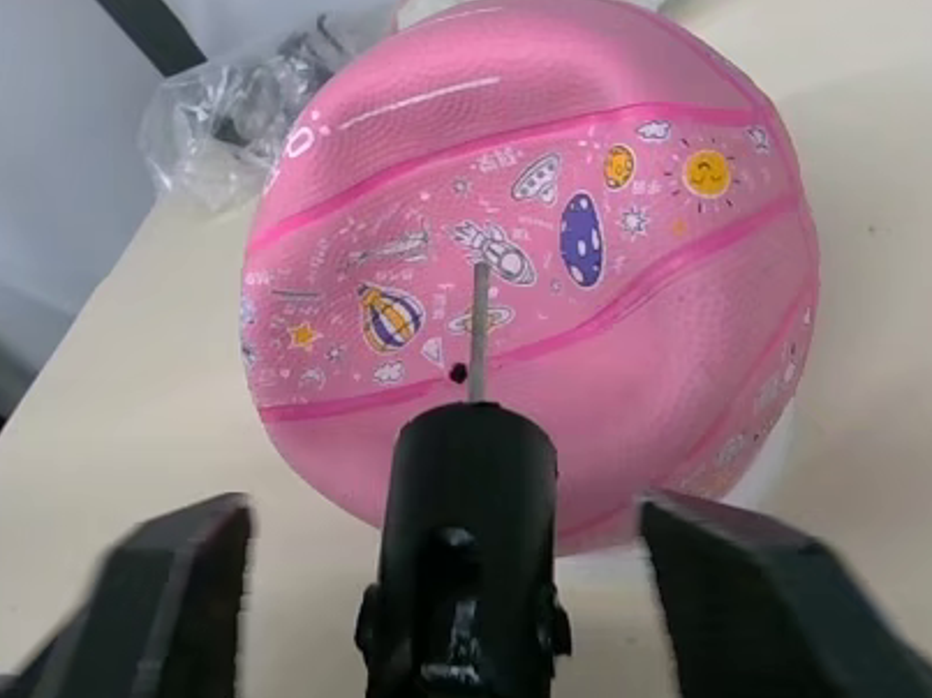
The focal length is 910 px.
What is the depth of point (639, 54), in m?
0.220
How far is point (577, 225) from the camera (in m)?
0.233
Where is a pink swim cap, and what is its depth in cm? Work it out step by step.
Pixel: (567, 142)
Edge pixels: (256, 226), (812, 309)
Size in pixels = sqrt((812 - 256)**2 + (309 - 226)**2) = 562 px
Real size ~ 15.4 cm
Distance from the camera = focal length * real size / size in pixels = 910 * 15.4 / 562 = 24.9 cm
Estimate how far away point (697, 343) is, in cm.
21.1
